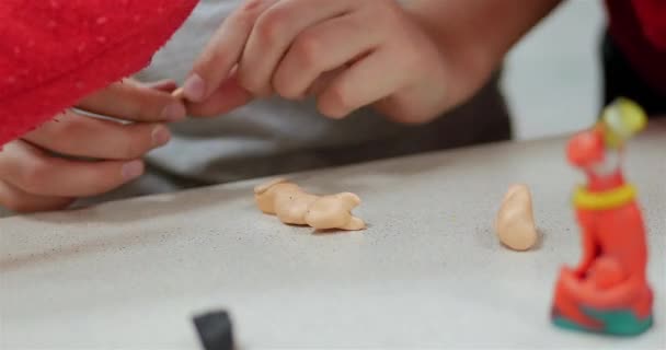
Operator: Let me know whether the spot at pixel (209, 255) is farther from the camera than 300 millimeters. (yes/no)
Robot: yes
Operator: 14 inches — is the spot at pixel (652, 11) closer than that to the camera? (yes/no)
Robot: no
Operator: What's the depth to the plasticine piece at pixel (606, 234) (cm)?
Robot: 37.5 centimeters
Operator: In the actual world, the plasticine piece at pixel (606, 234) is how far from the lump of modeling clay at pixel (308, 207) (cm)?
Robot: 16.1 centimeters
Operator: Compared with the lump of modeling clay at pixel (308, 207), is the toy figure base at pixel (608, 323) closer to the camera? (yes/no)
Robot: yes
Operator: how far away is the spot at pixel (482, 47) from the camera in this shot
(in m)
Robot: 0.684 meters
